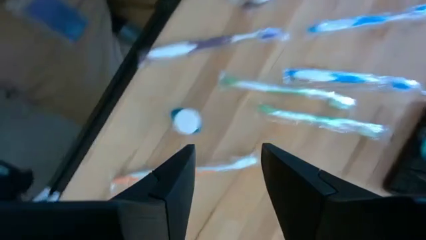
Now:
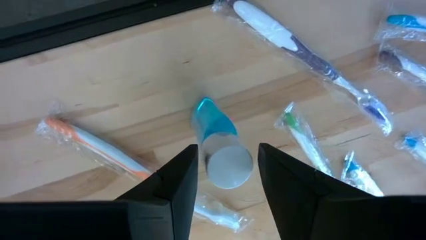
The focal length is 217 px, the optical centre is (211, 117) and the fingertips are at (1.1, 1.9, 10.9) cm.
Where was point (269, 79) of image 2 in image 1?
[199, 71]
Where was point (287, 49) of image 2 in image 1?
[193, 49]
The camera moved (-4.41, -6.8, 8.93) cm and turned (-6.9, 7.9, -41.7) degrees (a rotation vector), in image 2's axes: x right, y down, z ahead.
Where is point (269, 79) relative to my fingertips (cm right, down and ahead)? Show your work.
Same point in image 1: (199, 71)
Lens distortion: small
With the camera's turn undone = (199, 71) rotated by (6.9, -7.9, 41.7) degrees = (215, 38)
Shift in x = 215 − 269 = -54 px
Pixels from centre = 215 − 211 = 4 px
Depth = (focal length × move right − pixels from centre × move ahead) ÷ shift = (217 × (-4.41) − 4 × 8.93) ÷ (-54) = (-956.97 − 35.72) ÷ (-54) = -992.69 ÷ (-54) = 18.4 cm
Right of the camera = (x − centre x) × depth ÷ focal length = (269 − 211) × 18.4 ÷ 217 = 4.9 cm
Down from the camera = (y − centre y) × depth ÷ focal length = (79 − 117) × 18.4 ÷ 217 = -3.2 cm
Offset = (right, down, depth) − fingertips = (4.9, -3.2, 18.4) − (1.1, 1.9, 10.9) = (3.8, -5.1, 7.5) cm
Between the fingers? no
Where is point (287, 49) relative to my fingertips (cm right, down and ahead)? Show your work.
Same point in image 1: (193, 49)
Lens distortion: small
With the camera's turn undone = (193, 49) rotated by (6.9, -7.9, 41.7) degrees = (226, 16)
Shift in x = 226 − 287 = -61 px
Pixels from centre = 226 − 211 = 15 px
Depth = (focal length × move right − pixels from centre × move ahead) ÷ shift = (217 × (-4.41) − 15 × 8.93) ÷ (-61) = (-956.97 − 133.95) ÷ (-61) = -1090.92 ÷ (-61) = 17.9 cm
Right of the camera = (x − centre x) × depth ÷ focal length = (287 − 211) × 17.9 ÷ 217 = 6.3 cm
Down from the camera = (y − centre y) × depth ÷ focal length = (49 − 117) × 17.9 ÷ 217 = -5.6 cm
Offset = (right, down, depth) − fingertips = (6.3, -5.6, 17.9) − (1.1, 1.9, 10.9) = (5.2, -7.5, 7.0) cm
Between the fingers? no
